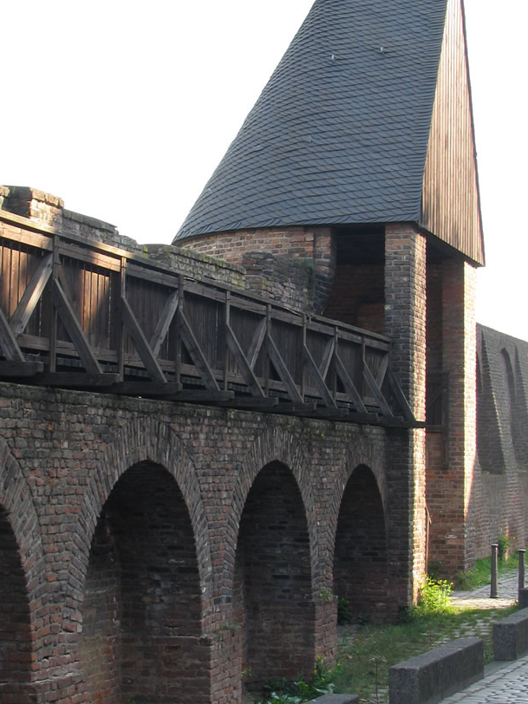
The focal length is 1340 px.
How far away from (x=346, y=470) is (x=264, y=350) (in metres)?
3.54

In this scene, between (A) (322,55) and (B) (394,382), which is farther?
(A) (322,55)

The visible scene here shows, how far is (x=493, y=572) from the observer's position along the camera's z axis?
2104 cm

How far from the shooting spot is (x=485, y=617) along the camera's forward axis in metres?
18.8

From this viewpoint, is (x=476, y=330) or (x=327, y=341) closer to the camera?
(x=327, y=341)

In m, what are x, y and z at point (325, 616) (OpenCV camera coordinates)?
(0.73, 3.12, 15.82)

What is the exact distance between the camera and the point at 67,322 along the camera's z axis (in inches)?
379

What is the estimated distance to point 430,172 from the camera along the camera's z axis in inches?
781

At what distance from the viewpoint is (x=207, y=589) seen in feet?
41.7

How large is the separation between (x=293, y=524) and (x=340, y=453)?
60.5 inches

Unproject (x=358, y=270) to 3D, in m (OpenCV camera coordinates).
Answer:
(1.61, -1.39, 22.81)

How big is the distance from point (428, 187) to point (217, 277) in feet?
18.0

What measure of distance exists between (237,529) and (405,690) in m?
2.50

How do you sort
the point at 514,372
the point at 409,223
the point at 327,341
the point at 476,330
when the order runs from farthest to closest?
the point at 514,372 → the point at 476,330 → the point at 409,223 → the point at 327,341

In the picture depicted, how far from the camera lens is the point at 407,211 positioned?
61.9ft

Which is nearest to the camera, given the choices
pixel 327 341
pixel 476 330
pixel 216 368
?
pixel 216 368

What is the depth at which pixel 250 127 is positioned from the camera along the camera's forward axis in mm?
21641

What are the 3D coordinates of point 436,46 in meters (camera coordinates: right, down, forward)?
(2.73, -4.83, 21.27)

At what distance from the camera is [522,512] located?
29.1 metres

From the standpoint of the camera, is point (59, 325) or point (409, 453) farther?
point (409, 453)

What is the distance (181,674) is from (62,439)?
3653 millimetres

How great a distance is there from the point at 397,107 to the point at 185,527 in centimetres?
1004

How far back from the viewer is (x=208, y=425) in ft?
41.6
